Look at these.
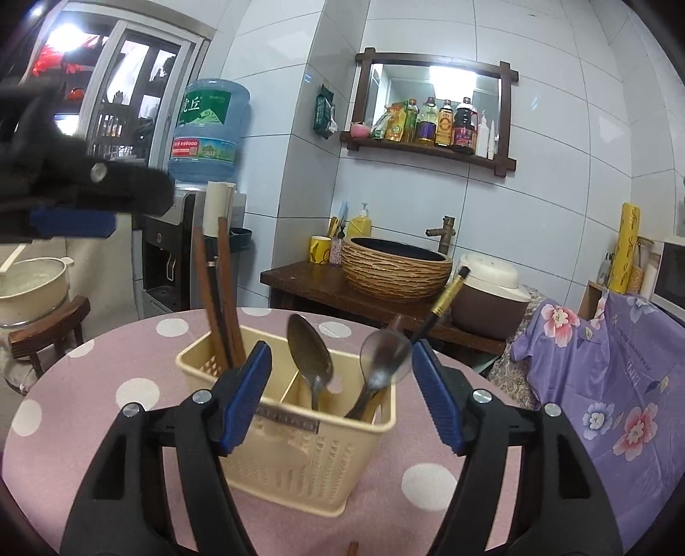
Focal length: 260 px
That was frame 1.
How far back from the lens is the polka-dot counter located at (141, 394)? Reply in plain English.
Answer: Maybe 25.4 centimetres.
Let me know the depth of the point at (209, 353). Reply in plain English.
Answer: Looks like 18.0 centimetres.
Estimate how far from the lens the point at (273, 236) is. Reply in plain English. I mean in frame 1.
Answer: That's 90.4 centimetres.
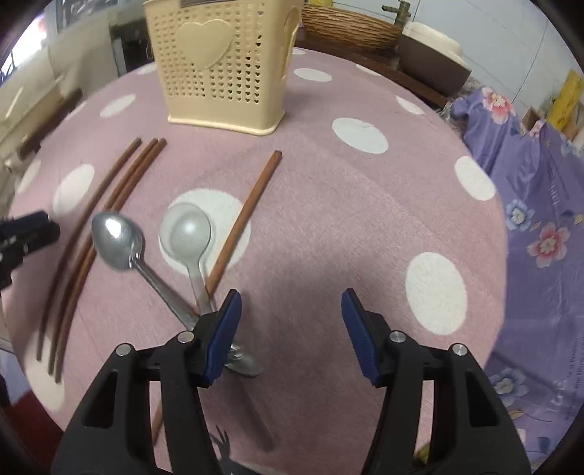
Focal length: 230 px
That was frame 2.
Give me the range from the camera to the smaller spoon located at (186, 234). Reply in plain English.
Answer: The camera is 14.6 centimetres from the smaller spoon located at (186, 234).
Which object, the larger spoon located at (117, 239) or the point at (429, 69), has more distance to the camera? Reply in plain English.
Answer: Farther: the point at (429, 69)
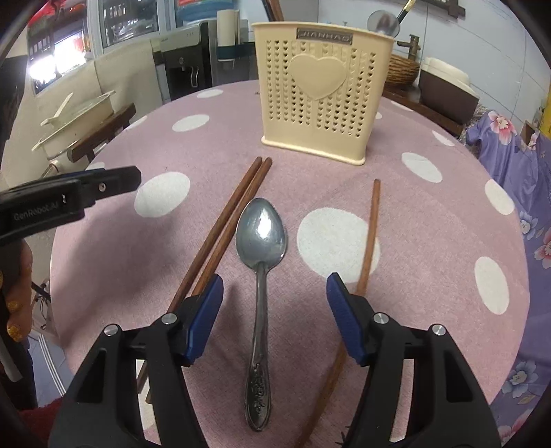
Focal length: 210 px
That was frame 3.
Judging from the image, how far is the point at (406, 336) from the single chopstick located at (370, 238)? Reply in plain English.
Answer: I'd say 11.1 centimetres.
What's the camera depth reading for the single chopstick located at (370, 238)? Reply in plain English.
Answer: The depth is 16.4 centimetres.
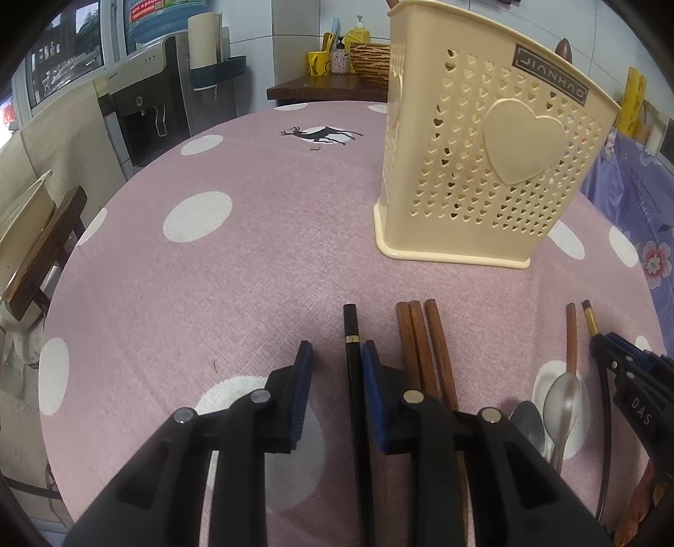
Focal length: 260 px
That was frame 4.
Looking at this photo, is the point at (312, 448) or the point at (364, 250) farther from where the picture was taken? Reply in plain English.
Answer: The point at (364, 250) is the farther one.
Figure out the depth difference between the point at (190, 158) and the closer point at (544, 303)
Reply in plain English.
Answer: 12.7 centimetres farther.
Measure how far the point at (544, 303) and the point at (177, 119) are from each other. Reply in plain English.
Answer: Roughly 83.5 centimetres in a straight line.
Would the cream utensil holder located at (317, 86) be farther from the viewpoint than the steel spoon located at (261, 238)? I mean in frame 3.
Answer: yes
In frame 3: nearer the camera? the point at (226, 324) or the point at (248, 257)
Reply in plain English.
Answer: The point at (226, 324), by the look of it.
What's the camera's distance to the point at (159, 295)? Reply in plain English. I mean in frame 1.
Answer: Around 85.6 centimetres.
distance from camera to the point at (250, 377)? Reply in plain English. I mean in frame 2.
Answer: Approximately 10.8 centimetres.
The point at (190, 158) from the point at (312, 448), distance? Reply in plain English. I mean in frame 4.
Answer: It comes to 35.6 centimetres.
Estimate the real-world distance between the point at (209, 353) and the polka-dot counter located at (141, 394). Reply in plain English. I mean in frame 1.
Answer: ~20.9 centimetres
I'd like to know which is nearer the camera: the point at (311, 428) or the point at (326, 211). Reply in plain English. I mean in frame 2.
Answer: It's the point at (311, 428).
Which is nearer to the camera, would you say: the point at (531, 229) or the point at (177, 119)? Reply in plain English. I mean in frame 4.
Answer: The point at (531, 229), I think.
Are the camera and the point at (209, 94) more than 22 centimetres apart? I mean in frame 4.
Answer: yes
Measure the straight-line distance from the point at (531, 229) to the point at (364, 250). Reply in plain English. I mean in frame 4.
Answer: Roughly 12.7 centimetres in a straight line.
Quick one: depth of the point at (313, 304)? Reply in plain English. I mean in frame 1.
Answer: The depth is 87.2 centimetres.
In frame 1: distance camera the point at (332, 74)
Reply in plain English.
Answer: Maybe 88.0 centimetres.
